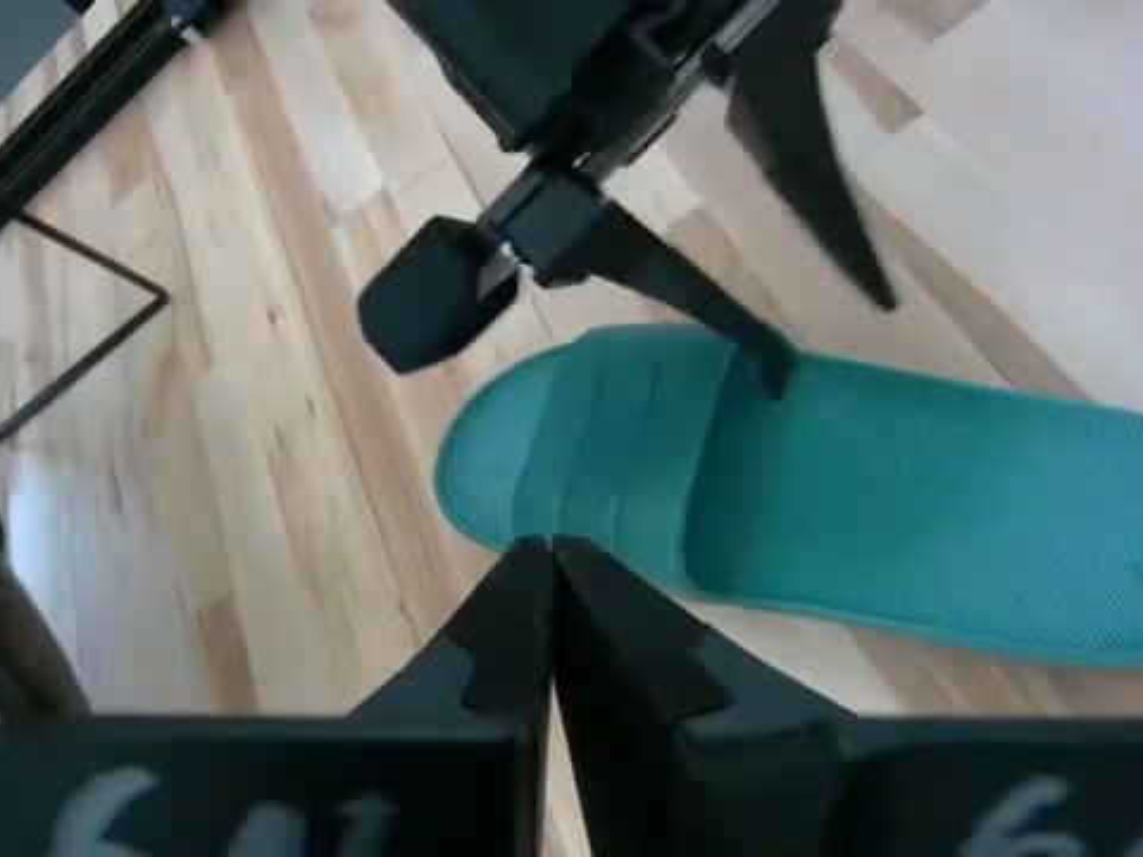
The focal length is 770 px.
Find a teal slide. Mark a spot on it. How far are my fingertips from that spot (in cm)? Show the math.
Where the fingertips would meet: at (553, 571), depth ≈ 11.0 cm
Teal slide: at (1003, 522), depth ≈ 23.8 cm
Ahead = object depth − fingertip depth = 23.8 − 11.0 = 12.8 cm
Right of the fingertips ≈ 15.3 cm
Down from the fingertips ≈ 0.8 cm
Total distance = √(ahead² + right² + down²) = √(12.8² + 15.3² + 0.8²) = 20.0 cm
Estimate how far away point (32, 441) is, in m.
0.574
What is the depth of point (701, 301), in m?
0.208
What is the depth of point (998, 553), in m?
0.236
